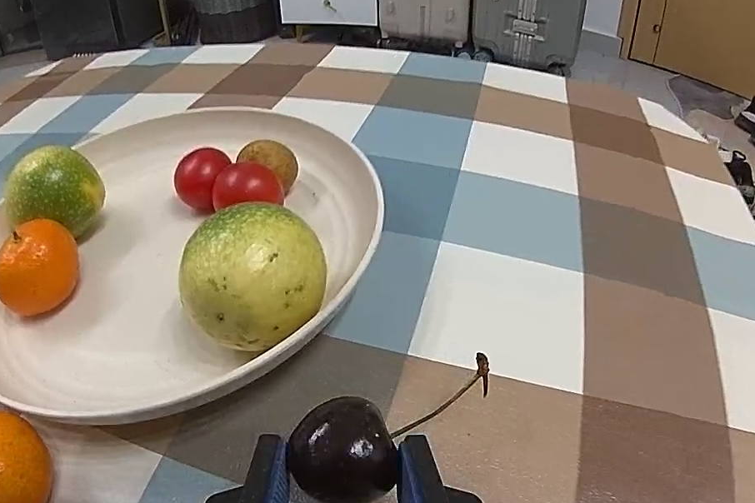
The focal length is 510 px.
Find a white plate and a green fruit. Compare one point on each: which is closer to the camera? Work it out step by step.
White plate: at (119, 354), depth ~ 20.7 cm
Green fruit: at (254, 264), depth ~ 16.4 cm
Comparison: 16.4 < 20.7
Closer: green fruit
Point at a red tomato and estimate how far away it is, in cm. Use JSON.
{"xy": [193, 177], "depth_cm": 24.4}
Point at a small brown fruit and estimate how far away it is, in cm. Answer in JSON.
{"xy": [263, 151], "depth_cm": 24.9}
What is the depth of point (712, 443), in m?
0.167
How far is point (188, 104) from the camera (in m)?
0.374
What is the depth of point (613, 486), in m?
0.161
